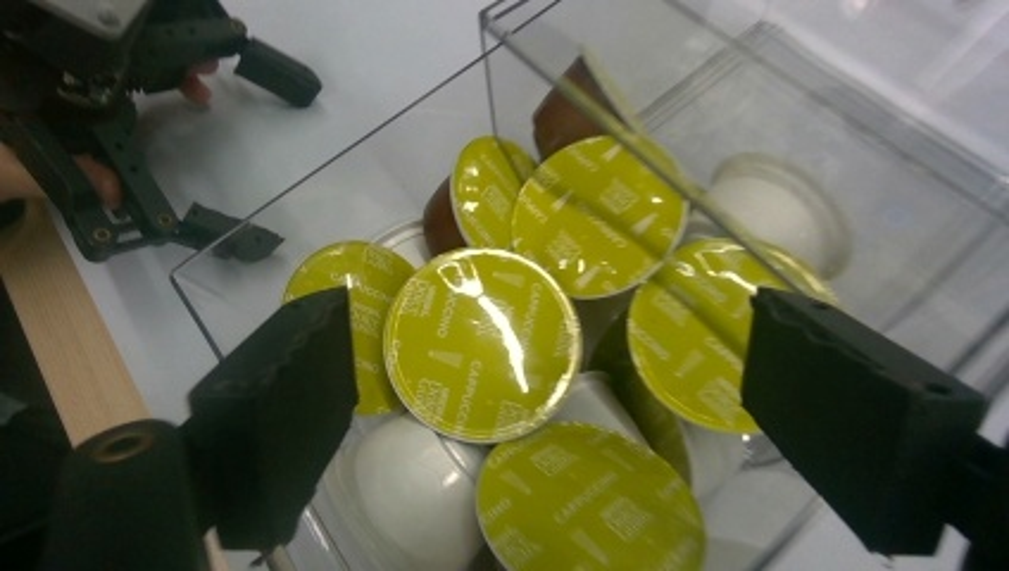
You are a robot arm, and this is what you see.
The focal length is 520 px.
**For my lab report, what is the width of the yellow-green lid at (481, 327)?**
5.2 centimetres

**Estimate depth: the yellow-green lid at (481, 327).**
13.9 centimetres

